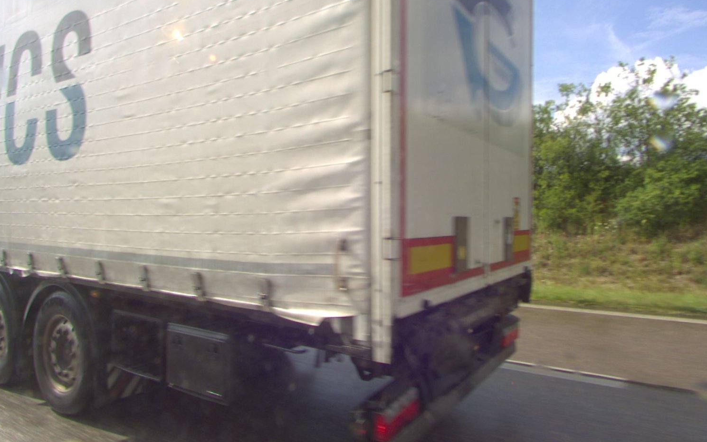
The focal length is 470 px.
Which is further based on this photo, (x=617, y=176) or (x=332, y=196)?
(x=617, y=176)

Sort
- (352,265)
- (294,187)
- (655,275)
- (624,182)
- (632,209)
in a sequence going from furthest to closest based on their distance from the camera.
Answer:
(624,182), (632,209), (655,275), (294,187), (352,265)

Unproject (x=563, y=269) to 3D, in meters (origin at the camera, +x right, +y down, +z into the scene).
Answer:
(6.23, 1.38, 13.73)

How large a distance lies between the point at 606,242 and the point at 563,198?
232cm

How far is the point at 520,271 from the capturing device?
3.09 meters

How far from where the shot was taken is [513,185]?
291 cm

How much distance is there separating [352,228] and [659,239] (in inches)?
572

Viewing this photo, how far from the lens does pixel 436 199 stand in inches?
68.9

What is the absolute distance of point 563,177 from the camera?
15594 mm

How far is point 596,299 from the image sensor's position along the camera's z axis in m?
8.21

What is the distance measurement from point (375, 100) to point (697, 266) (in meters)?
13.5

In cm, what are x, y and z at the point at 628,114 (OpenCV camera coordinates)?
(876, -325, 1470)

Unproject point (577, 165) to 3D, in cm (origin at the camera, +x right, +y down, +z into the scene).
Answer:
(772, -183, 1593)

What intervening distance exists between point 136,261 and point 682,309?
26.6ft

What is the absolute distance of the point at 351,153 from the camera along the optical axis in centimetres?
210

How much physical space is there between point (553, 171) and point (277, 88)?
2635 millimetres

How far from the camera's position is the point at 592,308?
26.4ft

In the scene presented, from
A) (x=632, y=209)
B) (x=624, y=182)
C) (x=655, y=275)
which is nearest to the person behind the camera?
(x=655, y=275)

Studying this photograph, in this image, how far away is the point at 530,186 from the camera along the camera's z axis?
321 centimetres

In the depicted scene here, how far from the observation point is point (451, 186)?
1986 millimetres

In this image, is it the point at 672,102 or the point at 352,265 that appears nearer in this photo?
the point at 352,265

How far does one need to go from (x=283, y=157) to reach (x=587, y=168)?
16486mm

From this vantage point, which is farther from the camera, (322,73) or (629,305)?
(629,305)
